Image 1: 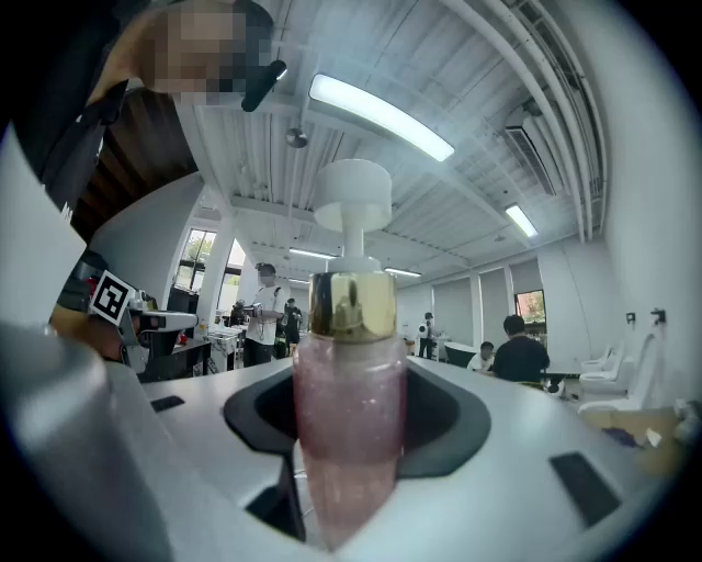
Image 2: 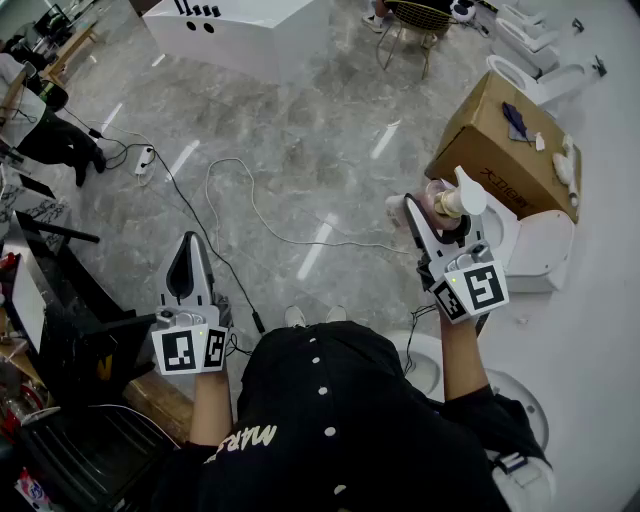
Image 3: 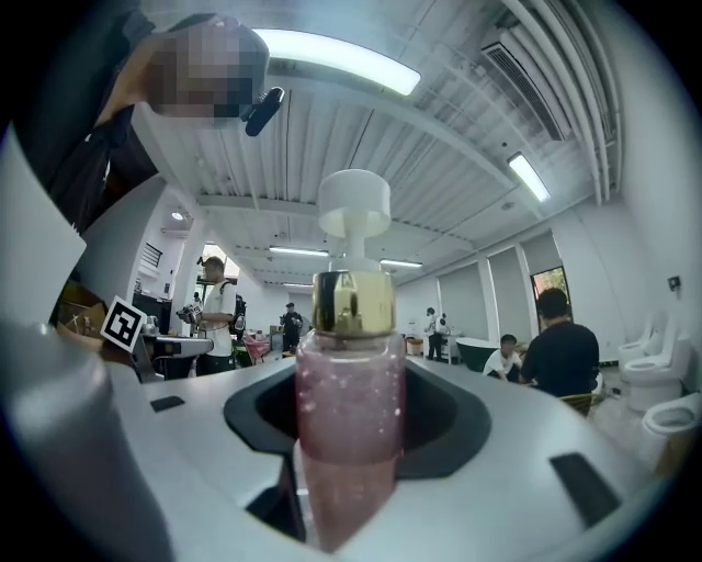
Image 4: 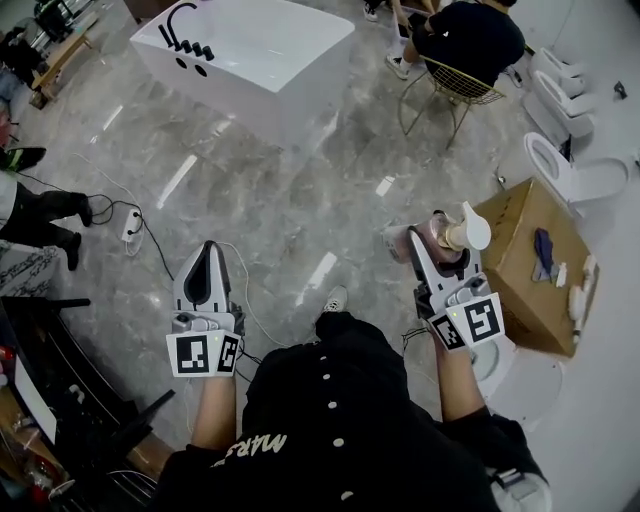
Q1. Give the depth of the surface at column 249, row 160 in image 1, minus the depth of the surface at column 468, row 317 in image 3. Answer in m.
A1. -2.2

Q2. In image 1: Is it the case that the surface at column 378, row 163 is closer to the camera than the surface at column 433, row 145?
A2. nope

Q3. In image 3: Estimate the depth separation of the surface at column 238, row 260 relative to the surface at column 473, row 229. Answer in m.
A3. 1.0

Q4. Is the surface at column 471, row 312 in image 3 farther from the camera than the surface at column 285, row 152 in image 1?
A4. yep

